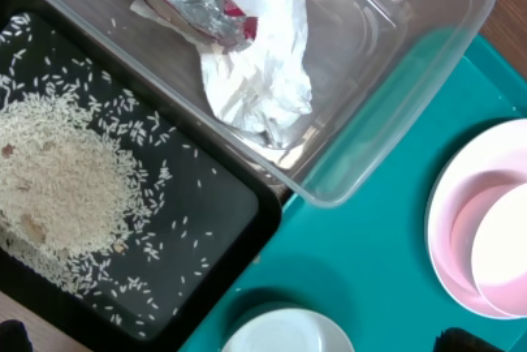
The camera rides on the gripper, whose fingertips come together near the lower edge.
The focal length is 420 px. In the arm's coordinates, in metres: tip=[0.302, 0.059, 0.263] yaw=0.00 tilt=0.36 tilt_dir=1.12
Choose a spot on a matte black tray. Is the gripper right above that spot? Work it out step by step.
Matte black tray: pixel (211, 201)
Spot straight below the gripper: (182, 194)
Offset right in the picture: about 0.025 m
Offset up in the picture: about -0.006 m
Picture right, in the arm's axes = (cos(yaw), sin(yaw)) = (cos(0.00), sin(0.00)) = (1.000, 0.000)
Picture up, in the arm's axes = (-sin(yaw), cos(yaw)) = (0.000, 1.000)
Move = offset right * picture right + offset up * picture up = 0.025 * (1.000, 0.000) + (-0.006) * (0.000, 1.000) = (0.025, -0.006) m
Target = tip + move = (0.302, 0.059) + (0.025, -0.006) = (0.327, 0.053) m
Length of the move = sqrt(0.025^2 + (-0.006)^2) = 0.026 m
Lined up (within 0.02 m)? 0.026 >= 0.02, so no
